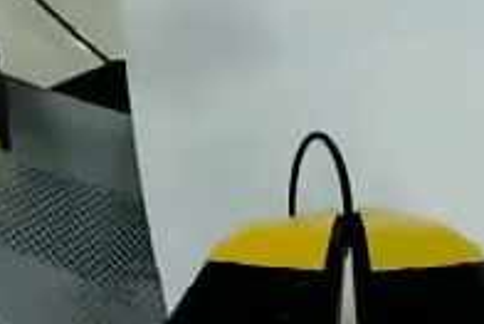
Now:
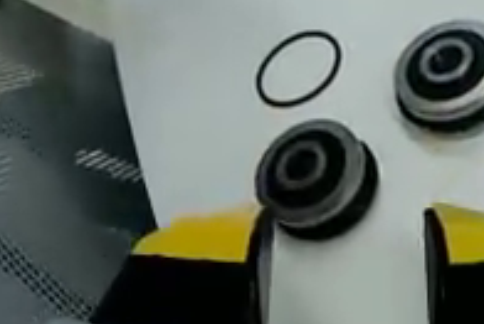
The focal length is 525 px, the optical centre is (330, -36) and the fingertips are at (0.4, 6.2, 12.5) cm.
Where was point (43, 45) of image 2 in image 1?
[37, 138]
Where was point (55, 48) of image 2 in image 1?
[51, 140]
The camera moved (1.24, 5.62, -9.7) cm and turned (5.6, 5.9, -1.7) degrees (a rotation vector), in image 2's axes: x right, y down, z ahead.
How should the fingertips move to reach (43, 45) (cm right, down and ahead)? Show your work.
Match in image 1: (37, 138)
Lens distortion: too large to triangulate
Depth by eye ≈ 30.8 cm
Right of the camera ≈ -19.1 cm
Down from the camera ≈ 5.4 cm
From the fingertips = (right, down, depth) - fingertips = (-19.1, 5.4, 30.8) - (0.4, 6.2, 12.5) = (-19.5, -0.8, 18.3) cm
Would the fingertips close on that exact spot? no
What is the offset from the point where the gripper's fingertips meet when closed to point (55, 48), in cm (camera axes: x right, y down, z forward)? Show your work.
Match in image 1: (51, 140)
Lens distortion: too large to triangulate
Depth by eye ≈ 31.6 cm
Right of the camera ≈ -18.5 cm
Down from the camera ≈ 5.6 cm
From the fingertips = (right, down, depth) - fingertips = (-18.5, 5.6, 31.6) - (0.4, 6.2, 12.5) = (-18.9, -0.6, 19.1) cm
Would the fingertips close on that exact spot? no
